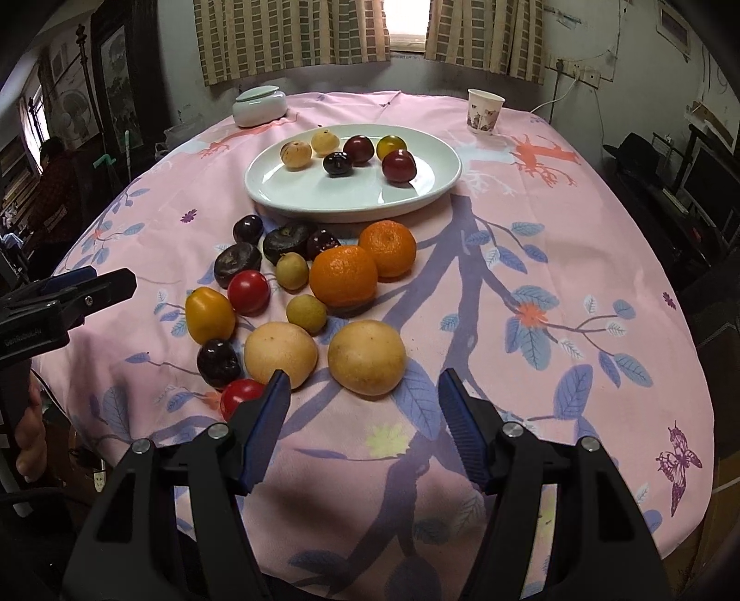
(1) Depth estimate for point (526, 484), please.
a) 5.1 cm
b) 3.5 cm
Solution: a
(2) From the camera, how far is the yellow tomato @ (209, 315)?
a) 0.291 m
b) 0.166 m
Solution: b
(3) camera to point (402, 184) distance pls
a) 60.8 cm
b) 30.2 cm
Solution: b
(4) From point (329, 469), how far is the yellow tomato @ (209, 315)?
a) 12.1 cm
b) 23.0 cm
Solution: a
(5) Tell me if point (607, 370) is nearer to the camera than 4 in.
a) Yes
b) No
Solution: b
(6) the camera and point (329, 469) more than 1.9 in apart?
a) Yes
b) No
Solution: a
